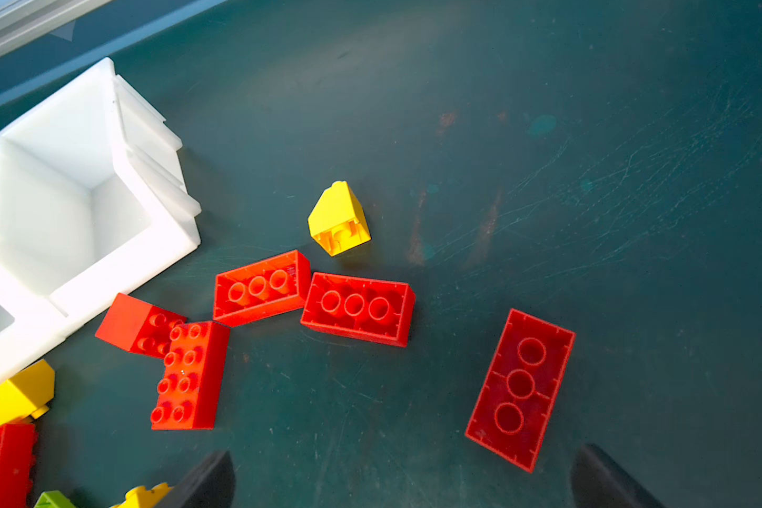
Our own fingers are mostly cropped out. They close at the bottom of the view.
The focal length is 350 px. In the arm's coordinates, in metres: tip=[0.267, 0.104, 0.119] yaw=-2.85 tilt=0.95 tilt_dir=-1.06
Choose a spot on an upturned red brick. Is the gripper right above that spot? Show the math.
Upturned red brick: pixel (520, 392)
Spot straight below the gripper: (444, 459)
Offset right in the image ≈ 0.043 m
Offset up in the image ≈ 0.028 m
Image right, in the arm's axes = (cos(yaw), sin(yaw)) = (cos(-2.85), sin(-2.85)) = (-0.958, -0.287)
Image up, in the arm's axes = (-sin(yaw), cos(yaw)) = (0.287, -0.958)
Move = offset right * image right + offset up * image up = 0.043 * (-0.958, -0.287) + 0.028 * (0.287, -0.958) = (-0.033, -0.039) m
New position = tip + move = (0.267, 0.104) + (-0.033, -0.039) = (0.234, 0.065) m
Distance to move = sqrt((-0.033)^2 + (-0.039)^2) = 0.051 m
Lined up (within 0.02 m)? 0.051 >= 0.02, so no
